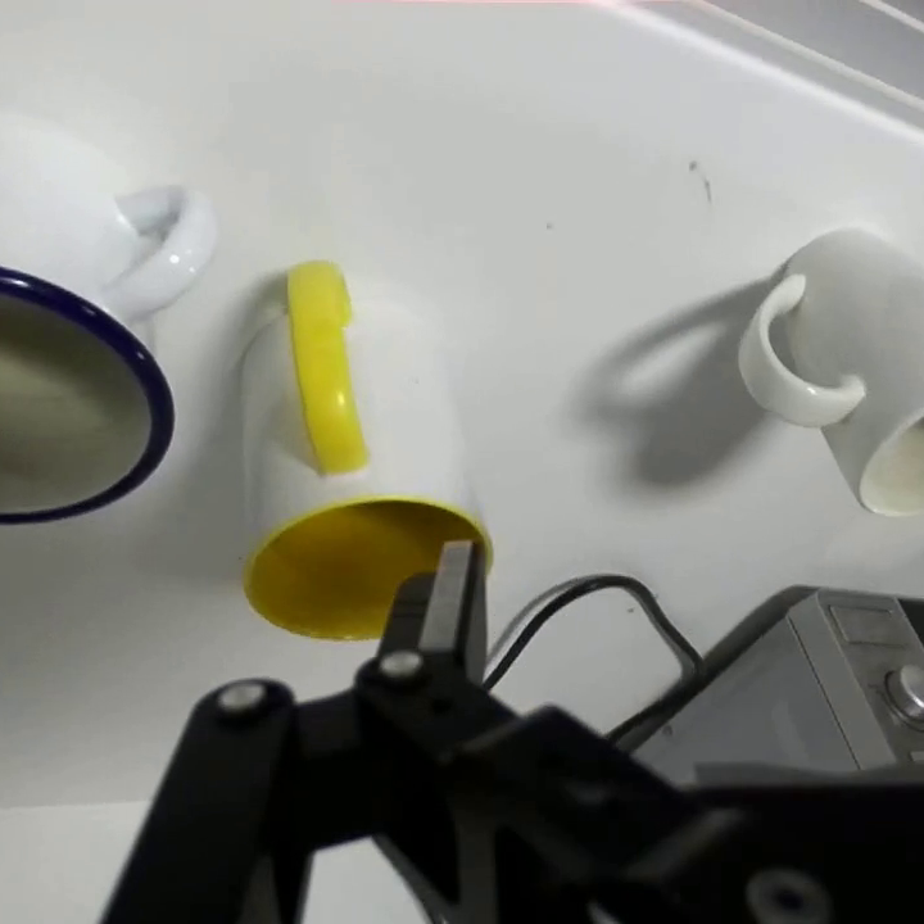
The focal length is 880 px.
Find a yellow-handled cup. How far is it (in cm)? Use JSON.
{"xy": [354, 447], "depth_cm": 25.6}
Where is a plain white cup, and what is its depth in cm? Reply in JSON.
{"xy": [919, 393], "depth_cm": 28.3}
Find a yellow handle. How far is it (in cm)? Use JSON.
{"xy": [320, 303], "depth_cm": 26.0}
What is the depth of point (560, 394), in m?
0.383
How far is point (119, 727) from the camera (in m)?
0.510
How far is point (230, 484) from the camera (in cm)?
37.9
